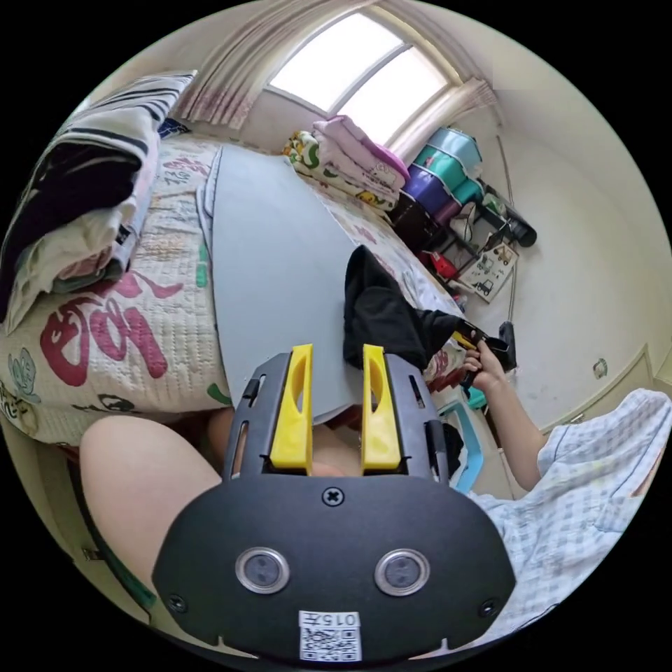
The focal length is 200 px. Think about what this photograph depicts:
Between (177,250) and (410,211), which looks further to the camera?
(410,211)

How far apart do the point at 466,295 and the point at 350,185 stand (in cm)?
192.2

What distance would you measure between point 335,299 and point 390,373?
367 millimetres

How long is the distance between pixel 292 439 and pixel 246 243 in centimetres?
43.5

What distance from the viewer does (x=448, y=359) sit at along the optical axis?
2.503 feet

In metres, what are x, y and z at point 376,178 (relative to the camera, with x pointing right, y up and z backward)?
(0.322, 1.373, -1.304)

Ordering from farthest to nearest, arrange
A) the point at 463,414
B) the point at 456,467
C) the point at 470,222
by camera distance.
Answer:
the point at 470,222
the point at 463,414
the point at 456,467

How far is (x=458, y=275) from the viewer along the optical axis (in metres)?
2.12

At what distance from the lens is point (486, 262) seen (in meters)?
1.90

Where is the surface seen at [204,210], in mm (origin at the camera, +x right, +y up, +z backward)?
(-349, 344, -375)

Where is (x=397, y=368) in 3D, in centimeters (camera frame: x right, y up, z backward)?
(3.1, -1.4, -9.9)

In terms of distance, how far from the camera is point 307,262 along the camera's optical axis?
1.524 feet

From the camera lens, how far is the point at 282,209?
569 millimetres

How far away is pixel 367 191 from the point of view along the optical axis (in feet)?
4.58

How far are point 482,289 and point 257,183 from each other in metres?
2.60

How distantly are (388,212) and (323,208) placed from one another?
138.0 cm

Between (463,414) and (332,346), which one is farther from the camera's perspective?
(463,414)

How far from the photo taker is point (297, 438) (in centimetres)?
6.7

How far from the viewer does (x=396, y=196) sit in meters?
1.51

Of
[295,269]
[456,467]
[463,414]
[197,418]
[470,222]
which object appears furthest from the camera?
[470,222]

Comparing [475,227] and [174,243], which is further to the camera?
[475,227]

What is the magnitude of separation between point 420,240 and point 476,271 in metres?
0.81

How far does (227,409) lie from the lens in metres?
0.26
